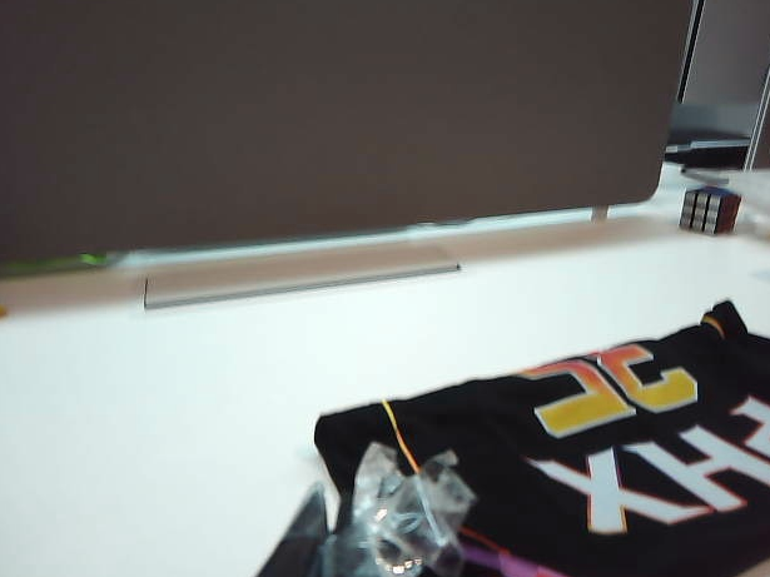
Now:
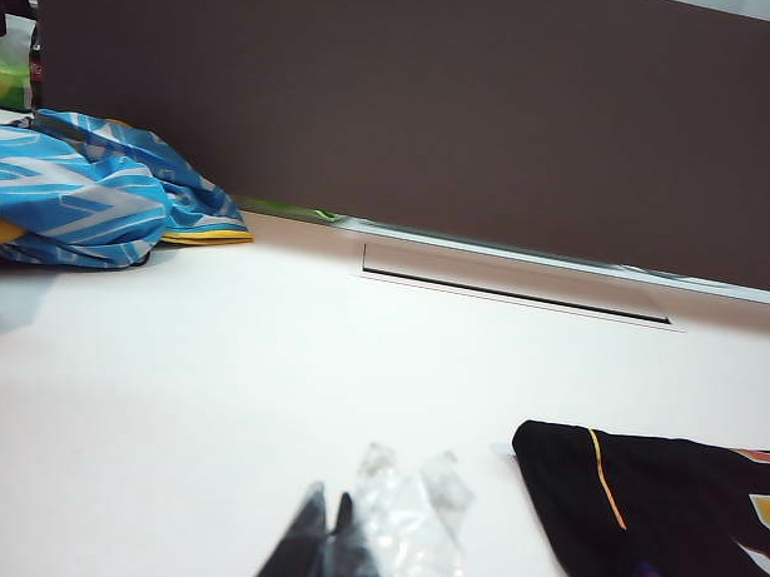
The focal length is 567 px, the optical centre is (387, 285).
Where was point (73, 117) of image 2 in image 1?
out of view
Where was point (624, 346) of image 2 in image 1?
[421, 304]
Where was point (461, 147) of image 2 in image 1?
[217, 152]
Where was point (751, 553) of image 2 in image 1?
[541, 464]
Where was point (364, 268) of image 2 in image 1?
[147, 306]
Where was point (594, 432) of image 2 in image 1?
[388, 404]
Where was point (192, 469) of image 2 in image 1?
out of view
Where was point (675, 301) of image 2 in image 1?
[466, 246]
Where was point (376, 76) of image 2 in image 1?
[96, 100]
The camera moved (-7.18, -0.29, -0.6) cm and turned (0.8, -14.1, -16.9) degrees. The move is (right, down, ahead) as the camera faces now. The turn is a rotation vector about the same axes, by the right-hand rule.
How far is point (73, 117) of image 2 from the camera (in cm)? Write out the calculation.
In image 1: out of view, so can't triangulate
Depth ≈ 60.4 cm
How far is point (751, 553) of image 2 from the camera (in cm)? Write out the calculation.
In image 1: (541, 464)
Lens distortion: small
Without the rotation = (541, 464) rotated by (-0.8, 14.1, 16.9) degrees = (635, 552)
Disparity in x = 635 - 751 = -116 px
Pixels from centre = 635 - 387 = 248 px
Depth = (focal length × move right - pixels from centre × move ahead) / disparity = (567 × (-7.18) - 248 × (-0.6)) / (-116) = (-4071.06 - (-148.8)) / (-116) = -3922.26 / (-116) = 33.8 cm
